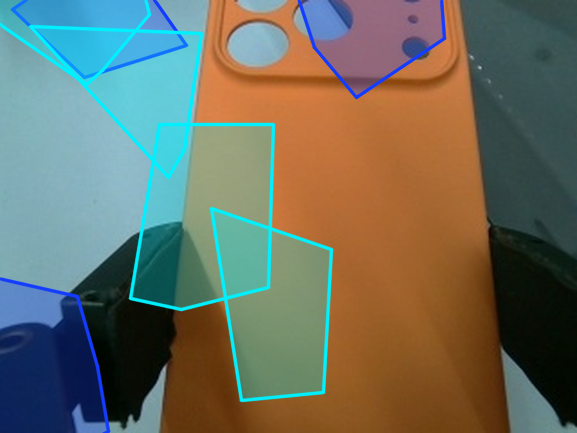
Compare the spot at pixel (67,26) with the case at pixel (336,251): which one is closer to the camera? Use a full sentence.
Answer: The nearer to the camera, of the spot at pixel (67,26) and the case at pixel (336,251), is the case at pixel (336,251).
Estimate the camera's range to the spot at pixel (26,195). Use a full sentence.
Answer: The z-distance from the camera to the spot at pixel (26,195) is 7.1 inches.
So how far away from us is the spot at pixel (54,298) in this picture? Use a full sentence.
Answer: The depth at the spot at pixel (54,298) is 6.4 inches.
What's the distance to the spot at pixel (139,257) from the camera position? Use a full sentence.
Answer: The distance from the camera to the spot at pixel (139,257) is 2.9 inches.
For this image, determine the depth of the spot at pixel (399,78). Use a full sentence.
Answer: By my estimate, the spot at pixel (399,78) is 3.6 inches from the camera.
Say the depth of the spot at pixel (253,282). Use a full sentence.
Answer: The camera's distance to the spot at pixel (253,282) comes out to 3.2 inches.
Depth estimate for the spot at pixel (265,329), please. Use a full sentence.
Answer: By my estimate, the spot at pixel (265,329) is 3.1 inches from the camera.
